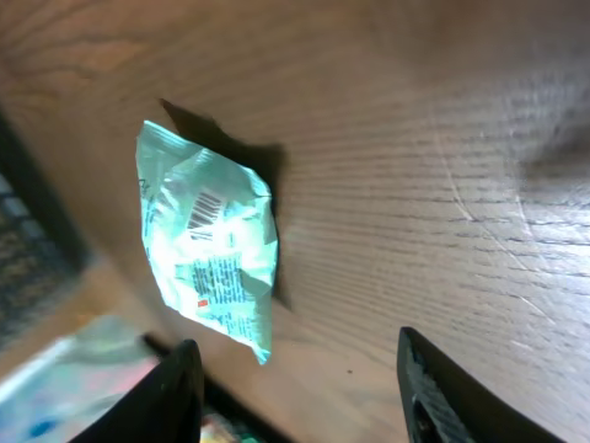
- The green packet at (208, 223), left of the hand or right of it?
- Left.
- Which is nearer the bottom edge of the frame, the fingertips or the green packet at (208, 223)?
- The fingertips.
